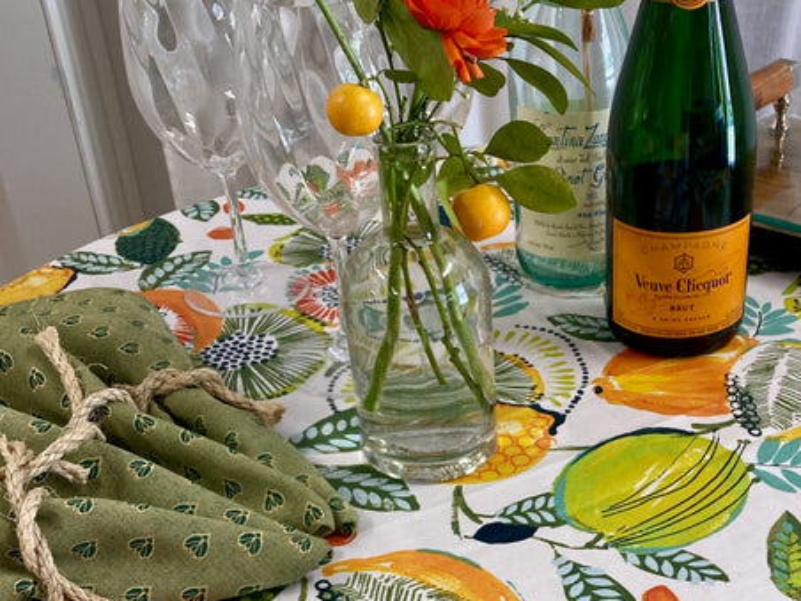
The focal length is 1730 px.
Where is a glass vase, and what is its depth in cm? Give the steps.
Pixel: (419, 332)
Opposite edges: (404, 144), (433, 477)
Size in the image = √((433 - 404)² + (477 - 144)²) = 334 px
Real size ≈ 16.5 cm
Distance = focal length × real size / size in the image = 1730 × 16.5 / 334 = 85.5 cm
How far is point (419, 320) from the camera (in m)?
0.84
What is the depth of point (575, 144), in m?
0.98
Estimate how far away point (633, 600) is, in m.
0.78
